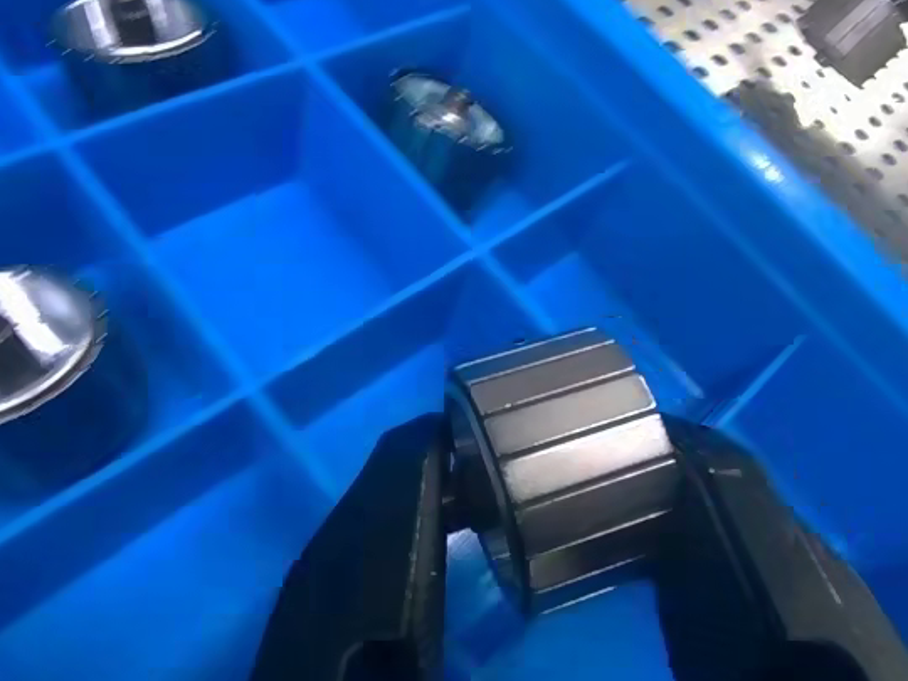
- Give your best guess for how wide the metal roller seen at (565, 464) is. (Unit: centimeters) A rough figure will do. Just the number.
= 3
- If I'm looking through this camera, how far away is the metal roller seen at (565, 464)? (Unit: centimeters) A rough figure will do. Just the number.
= 7
